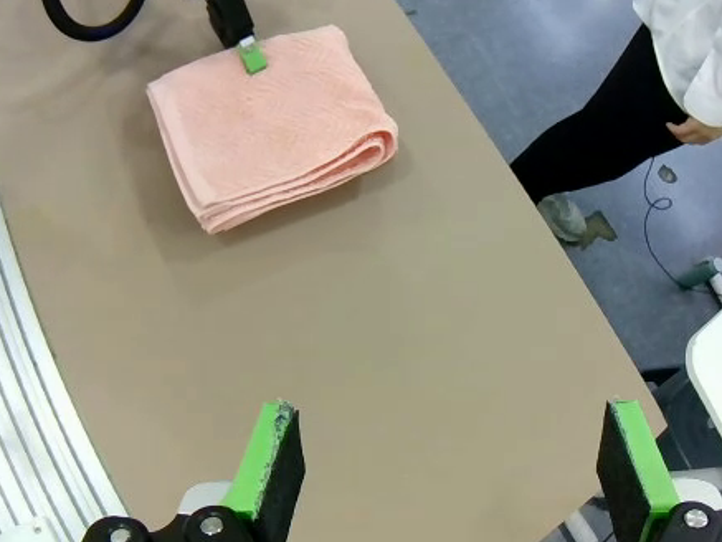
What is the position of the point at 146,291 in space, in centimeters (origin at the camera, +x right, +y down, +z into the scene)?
(-23.2, 2.2, 61.9)

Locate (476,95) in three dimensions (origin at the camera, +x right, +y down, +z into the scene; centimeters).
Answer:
(37.4, -58.1, 189.2)

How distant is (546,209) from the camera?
1.76 meters

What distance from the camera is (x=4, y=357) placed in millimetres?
682

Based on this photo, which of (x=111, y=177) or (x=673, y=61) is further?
(x=673, y=61)

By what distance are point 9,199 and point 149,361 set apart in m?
0.26

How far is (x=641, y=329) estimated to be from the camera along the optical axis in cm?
173.5

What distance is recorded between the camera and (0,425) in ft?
2.15

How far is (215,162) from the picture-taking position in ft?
2.00

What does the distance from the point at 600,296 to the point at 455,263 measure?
1218 millimetres

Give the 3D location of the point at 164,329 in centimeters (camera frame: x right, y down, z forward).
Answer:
(-20.8, 6.1, 61.0)

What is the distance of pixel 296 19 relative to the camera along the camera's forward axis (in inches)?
30.34

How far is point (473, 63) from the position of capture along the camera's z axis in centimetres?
193.4

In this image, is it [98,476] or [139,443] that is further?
[98,476]

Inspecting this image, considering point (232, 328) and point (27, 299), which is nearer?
point (232, 328)

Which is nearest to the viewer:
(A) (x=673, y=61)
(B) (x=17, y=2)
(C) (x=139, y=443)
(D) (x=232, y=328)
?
(C) (x=139, y=443)

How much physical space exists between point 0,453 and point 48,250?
10.85 inches

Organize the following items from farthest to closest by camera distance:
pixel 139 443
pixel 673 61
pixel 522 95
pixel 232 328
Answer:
pixel 522 95 → pixel 673 61 → pixel 232 328 → pixel 139 443

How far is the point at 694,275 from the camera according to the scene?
1743mm

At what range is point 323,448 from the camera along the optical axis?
23.71 inches

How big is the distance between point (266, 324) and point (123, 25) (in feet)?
1.29

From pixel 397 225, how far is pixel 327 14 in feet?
1.08

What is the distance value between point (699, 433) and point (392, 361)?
103.0 centimetres
